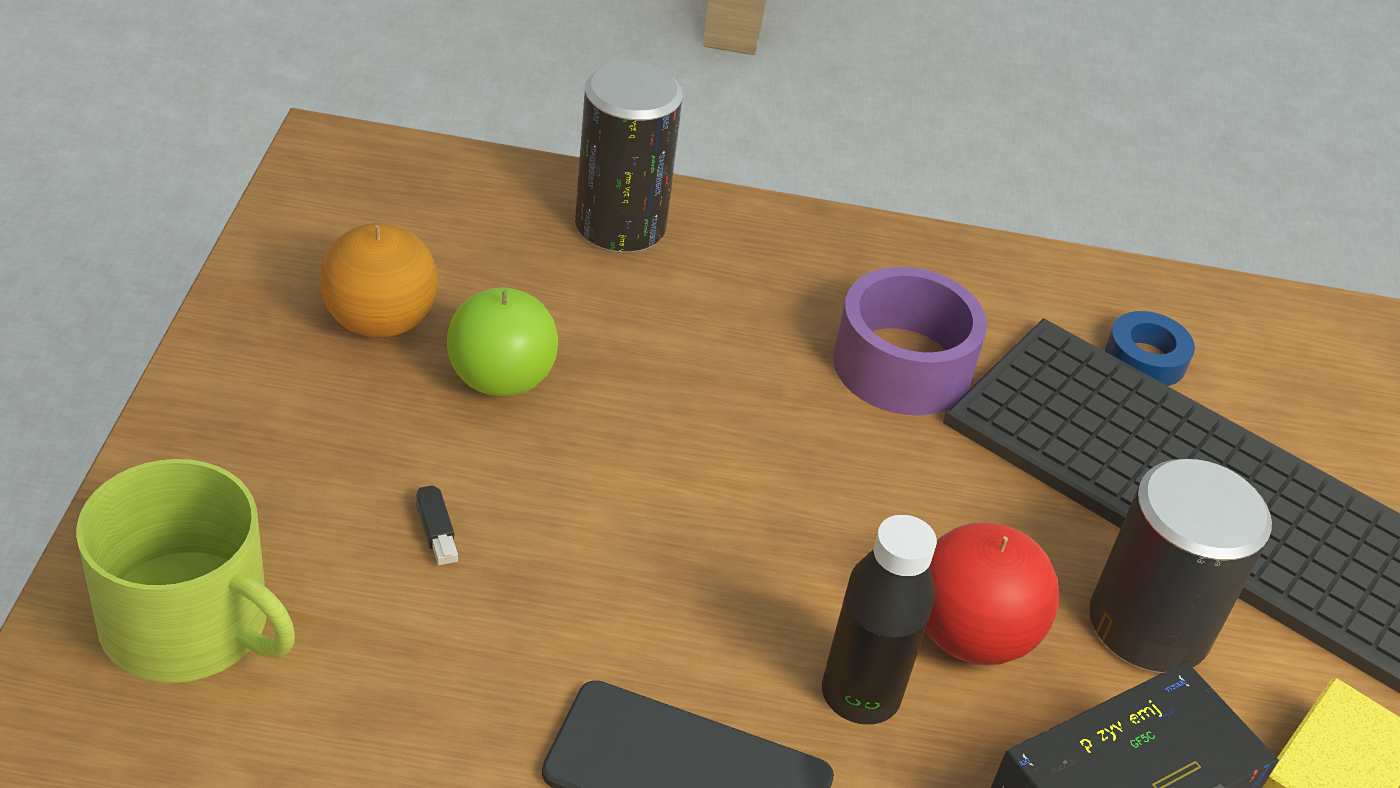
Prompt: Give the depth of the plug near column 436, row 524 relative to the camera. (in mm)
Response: 989 mm

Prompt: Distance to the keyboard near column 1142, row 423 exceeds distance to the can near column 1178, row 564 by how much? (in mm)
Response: 196 mm

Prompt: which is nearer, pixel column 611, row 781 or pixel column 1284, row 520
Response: Pixel column 611, row 781

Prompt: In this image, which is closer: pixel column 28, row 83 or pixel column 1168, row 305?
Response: Pixel column 1168, row 305

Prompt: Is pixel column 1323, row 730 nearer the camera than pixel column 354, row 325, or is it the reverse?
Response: Pixel column 1323, row 730

